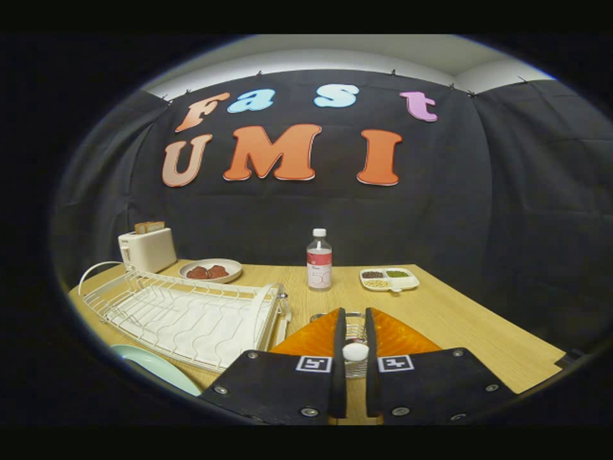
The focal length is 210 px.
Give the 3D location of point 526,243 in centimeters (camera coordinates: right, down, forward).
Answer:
(82.7, 4.7, 46.1)

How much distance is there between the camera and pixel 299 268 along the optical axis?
679 mm

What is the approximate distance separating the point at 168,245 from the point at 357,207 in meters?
0.696

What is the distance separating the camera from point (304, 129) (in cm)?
71.7

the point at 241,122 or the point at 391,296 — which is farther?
the point at 241,122

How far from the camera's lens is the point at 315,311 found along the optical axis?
1.376ft

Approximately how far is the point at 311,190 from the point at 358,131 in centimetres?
31.9

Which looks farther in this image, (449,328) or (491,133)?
(491,133)

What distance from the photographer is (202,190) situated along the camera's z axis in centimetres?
76.7

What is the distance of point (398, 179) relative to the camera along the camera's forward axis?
698mm

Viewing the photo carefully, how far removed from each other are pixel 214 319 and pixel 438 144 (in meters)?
0.993

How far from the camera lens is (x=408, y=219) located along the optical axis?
0.704 metres

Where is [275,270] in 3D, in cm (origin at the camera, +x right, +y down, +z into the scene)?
(-10.5, 15.0, 67.3)

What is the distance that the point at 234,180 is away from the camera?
0.751 meters

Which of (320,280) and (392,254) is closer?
(320,280)

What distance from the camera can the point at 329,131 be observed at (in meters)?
0.710

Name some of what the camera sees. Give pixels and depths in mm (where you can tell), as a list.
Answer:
- white wire dish rack (184, 313)
- wooden table (446, 313): 341 mm
- divided snack tray (389, 279): 524 mm
- water bottle (318, 259)
- pale green plate (155, 369)
- wire basket (354, 330)

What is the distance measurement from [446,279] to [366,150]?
679 mm
